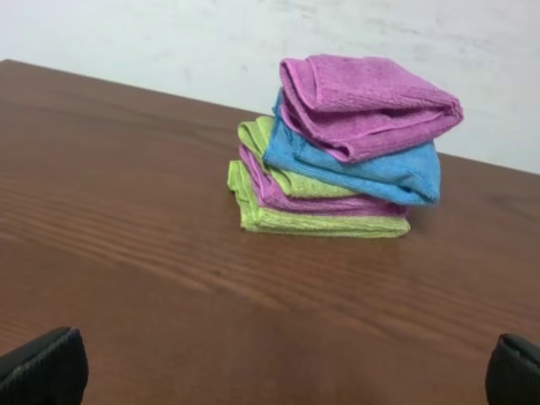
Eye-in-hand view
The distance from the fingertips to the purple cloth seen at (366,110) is 29.8 cm.
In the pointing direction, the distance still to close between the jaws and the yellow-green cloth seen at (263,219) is 27.0 cm.
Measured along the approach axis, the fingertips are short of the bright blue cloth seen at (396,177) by 26.8 cm.
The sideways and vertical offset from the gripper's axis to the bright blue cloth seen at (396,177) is 9.4 cm right and 7.4 cm down.
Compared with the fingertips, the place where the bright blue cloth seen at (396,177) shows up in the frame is higher.
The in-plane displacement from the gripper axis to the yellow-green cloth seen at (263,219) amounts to 1.8 cm left and 11.6 cm down.
